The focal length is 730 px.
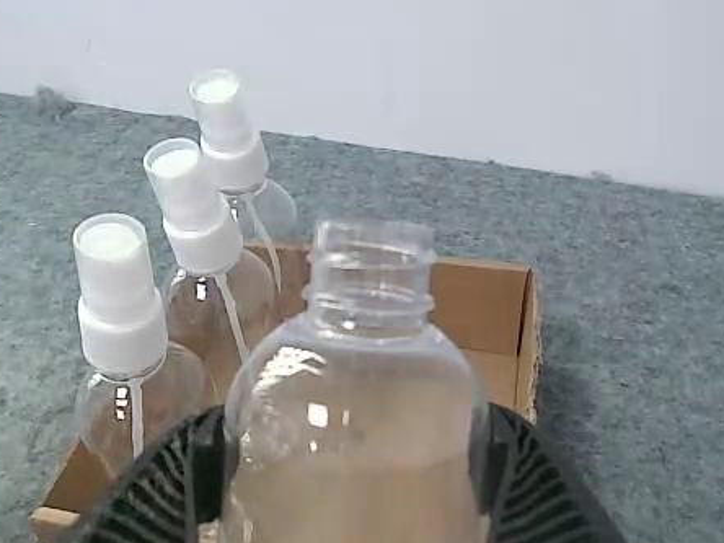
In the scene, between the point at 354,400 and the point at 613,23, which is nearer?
the point at 354,400

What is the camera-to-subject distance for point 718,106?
42.4 cm

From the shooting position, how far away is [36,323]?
0.386 m

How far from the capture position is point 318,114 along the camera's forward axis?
51.7 centimetres

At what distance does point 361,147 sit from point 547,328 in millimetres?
209

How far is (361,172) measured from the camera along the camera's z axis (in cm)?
49.0

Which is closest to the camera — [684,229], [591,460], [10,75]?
[591,460]

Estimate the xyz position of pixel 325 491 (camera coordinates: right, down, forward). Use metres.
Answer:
(-0.006, 0.036, 0.120)

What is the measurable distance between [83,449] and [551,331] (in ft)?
0.729

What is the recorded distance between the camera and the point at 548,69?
443mm

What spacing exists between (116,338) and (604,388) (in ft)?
0.744

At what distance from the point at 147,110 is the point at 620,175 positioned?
0.348 meters

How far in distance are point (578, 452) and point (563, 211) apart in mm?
181

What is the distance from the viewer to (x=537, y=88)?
453 millimetres

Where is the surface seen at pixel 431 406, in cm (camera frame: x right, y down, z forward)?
(1.2, 2.3, 12.5)

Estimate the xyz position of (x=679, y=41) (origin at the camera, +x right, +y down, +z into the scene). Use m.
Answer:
(0.178, -0.129, 0.409)

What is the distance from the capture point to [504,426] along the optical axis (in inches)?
4.98

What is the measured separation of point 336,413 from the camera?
0.405 feet

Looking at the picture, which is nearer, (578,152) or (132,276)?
(132,276)

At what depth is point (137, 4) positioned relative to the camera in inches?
20.06

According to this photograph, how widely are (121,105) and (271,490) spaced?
1.655 feet

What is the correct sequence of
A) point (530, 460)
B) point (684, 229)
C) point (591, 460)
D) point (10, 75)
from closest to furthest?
point (530, 460), point (591, 460), point (684, 229), point (10, 75)
